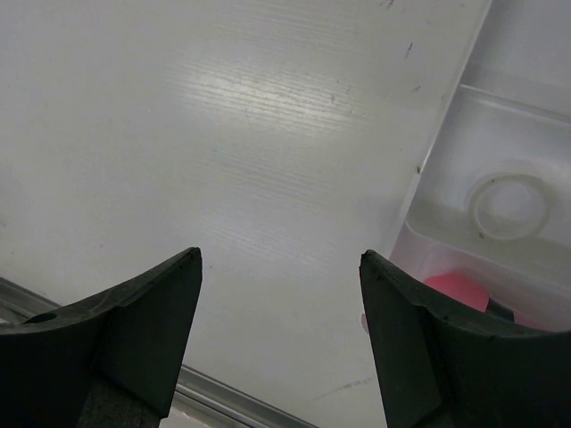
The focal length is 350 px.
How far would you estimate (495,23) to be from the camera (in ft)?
0.77

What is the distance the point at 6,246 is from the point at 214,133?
0.36 metres

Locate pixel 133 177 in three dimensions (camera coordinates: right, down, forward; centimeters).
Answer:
(-16.8, -3.5, 36.6)

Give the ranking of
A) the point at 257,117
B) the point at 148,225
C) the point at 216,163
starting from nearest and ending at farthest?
the point at 257,117
the point at 216,163
the point at 148,225

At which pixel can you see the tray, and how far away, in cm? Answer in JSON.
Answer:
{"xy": [486, 134], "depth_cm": 25.1}

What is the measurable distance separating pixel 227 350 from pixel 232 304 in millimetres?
59

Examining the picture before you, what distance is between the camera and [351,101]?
10.96 inches

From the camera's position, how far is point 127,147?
359 mm

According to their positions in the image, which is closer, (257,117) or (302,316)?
(257,117)

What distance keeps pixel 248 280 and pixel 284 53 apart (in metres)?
0.21

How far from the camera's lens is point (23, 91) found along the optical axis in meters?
0.39

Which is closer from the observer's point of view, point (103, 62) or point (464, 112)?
point (464, 112)

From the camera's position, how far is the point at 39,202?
1.380 ft

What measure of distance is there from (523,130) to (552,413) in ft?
0.82

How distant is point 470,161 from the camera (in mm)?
258

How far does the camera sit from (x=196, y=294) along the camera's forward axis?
14.0 centimetres

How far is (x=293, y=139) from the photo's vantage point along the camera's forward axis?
0.30m

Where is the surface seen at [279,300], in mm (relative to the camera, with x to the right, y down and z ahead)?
(-13, 87, 343)
